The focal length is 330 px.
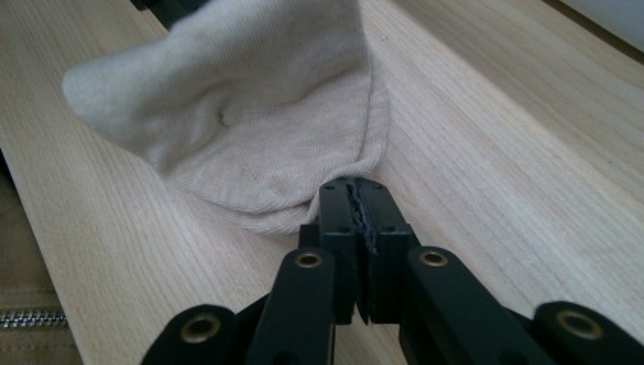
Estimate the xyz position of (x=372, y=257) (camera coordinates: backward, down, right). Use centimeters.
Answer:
(-6.5, 1.5, 1.0)

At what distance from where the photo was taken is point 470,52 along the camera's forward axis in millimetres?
133

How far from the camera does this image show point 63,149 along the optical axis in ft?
0.455

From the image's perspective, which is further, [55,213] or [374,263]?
[55,213]

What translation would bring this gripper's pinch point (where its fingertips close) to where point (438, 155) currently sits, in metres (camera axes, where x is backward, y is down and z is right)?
(-0.007, -0.016, 0.034)

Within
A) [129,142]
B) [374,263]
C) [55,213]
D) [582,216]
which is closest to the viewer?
[374,263]

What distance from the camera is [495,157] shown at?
117mm

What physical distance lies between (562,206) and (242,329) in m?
0.110

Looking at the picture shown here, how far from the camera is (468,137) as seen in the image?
0.397 feet

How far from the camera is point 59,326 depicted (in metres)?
0.117

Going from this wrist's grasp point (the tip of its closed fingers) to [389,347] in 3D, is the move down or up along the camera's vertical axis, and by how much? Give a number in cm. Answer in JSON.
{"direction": "down", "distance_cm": 4.4}

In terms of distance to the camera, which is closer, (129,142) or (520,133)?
(129,142)

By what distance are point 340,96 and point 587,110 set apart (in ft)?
0.306

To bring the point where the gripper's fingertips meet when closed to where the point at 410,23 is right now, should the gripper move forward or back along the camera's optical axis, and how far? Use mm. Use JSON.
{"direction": "forward", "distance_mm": 29}

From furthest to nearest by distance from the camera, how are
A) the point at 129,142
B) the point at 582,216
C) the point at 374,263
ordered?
1. the point at 582,216
2. the point at 129,142
3. the point at 374,263

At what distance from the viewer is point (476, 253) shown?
0.107m

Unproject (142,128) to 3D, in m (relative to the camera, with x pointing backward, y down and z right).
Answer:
(-0.086, -0.014, -0.047)

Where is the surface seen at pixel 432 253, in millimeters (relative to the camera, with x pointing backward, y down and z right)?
(-61, 13, 20)

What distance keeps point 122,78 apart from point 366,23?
104 millimetres

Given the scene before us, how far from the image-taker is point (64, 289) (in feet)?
0.386

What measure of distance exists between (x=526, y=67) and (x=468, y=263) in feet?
0.267

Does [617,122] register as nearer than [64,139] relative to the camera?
Yes

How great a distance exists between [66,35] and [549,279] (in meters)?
0.230

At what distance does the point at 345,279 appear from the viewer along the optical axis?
6.6 cm

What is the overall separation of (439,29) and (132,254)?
150mm

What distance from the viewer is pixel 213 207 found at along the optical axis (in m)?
0.122

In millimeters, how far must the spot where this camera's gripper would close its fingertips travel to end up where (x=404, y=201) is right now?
20
